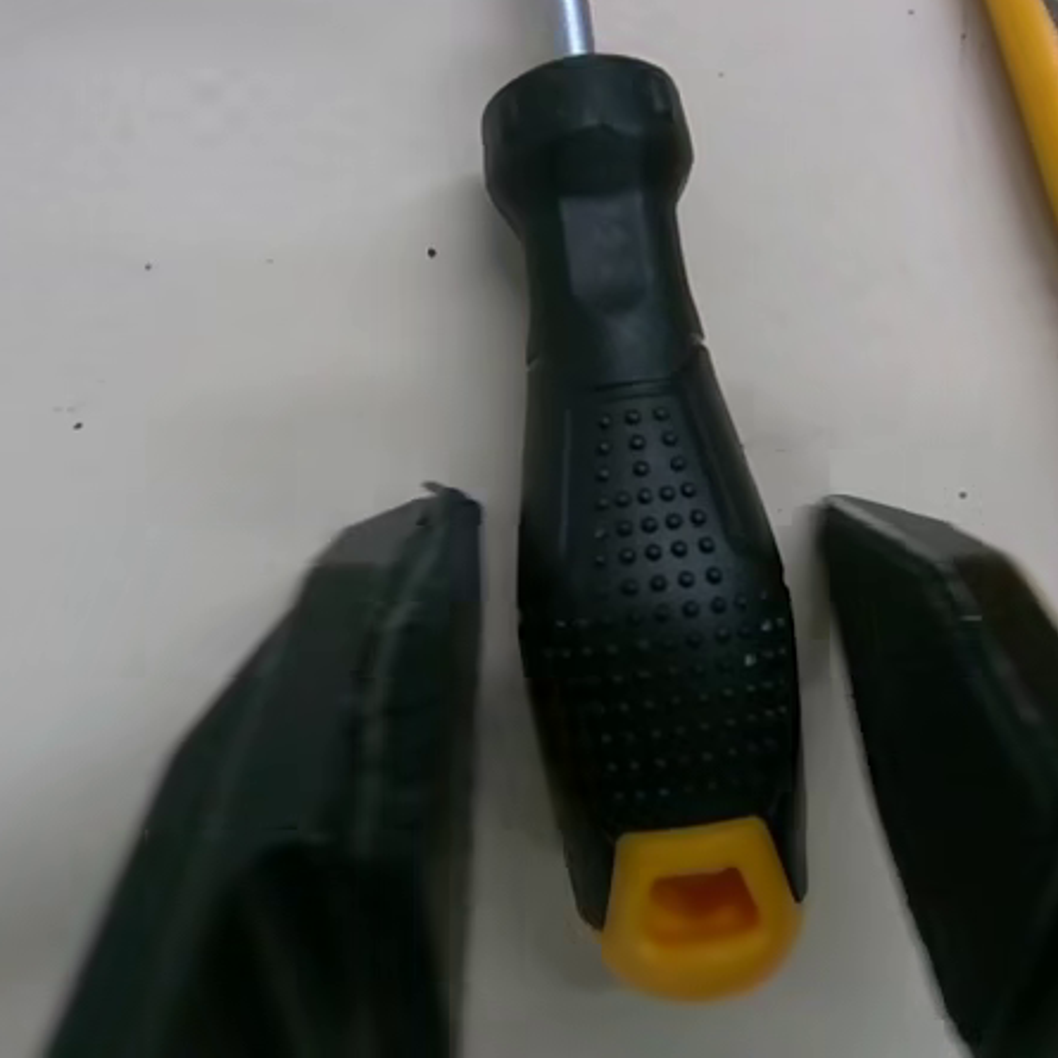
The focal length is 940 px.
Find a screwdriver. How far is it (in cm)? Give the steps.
Location: (652, 593)
Edge pixels: (525, 468), (740, 445)
Apparent size = sqrt((740 - 525)**2 + (468 - 445)**2) = 216 px
Physical size ~ 2.2 cm
Depth = focal length * physical size / apparent size = 940 * 2.2 / 216 = 9.6 cm
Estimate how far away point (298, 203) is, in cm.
10.8
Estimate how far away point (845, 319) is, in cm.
10.8
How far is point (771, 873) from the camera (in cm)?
8.4
